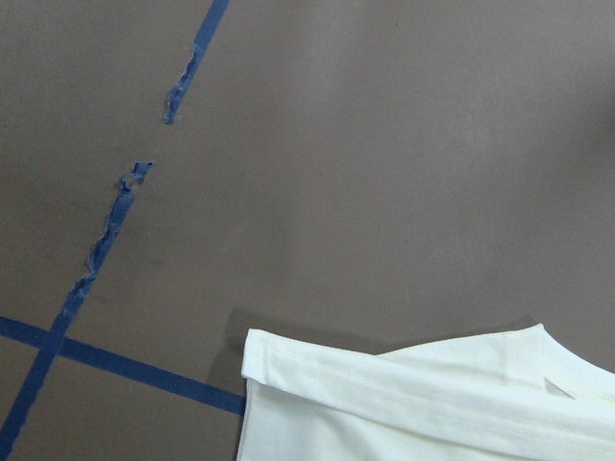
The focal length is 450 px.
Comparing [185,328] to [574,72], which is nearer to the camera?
[185,328]

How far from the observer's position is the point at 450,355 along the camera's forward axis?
0.902 feet

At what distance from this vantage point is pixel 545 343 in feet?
0.942

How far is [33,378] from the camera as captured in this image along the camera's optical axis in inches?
9.21

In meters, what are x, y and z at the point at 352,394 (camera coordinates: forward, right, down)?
(0.256, 0.025, 0.092)

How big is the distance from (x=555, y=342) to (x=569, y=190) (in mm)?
112

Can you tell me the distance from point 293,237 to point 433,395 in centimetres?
12.5

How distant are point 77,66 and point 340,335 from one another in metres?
0.232

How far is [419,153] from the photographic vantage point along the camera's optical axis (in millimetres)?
308

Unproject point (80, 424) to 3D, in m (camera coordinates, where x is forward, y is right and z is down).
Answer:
(0.234, -0.119, 0.100)

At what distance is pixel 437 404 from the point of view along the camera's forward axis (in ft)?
0.862

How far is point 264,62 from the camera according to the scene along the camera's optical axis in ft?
0.987

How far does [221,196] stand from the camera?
0.902 ft

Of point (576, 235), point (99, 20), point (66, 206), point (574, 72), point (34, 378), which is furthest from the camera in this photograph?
point (574, 72)

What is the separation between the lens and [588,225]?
0.322 m

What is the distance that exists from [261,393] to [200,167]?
0.456 feet

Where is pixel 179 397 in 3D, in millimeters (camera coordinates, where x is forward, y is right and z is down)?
(245, -71, 90)

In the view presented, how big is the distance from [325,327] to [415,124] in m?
0.154

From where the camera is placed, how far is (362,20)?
1.061ft

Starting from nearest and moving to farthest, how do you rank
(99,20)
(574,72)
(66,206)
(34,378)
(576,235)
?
1. (34,378)
2. (66,206)
3. (99,20)
4. (576,235)
5. (574,72)

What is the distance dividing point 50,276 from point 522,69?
35.3 centimetres

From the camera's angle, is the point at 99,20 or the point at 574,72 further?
the point at 574,72
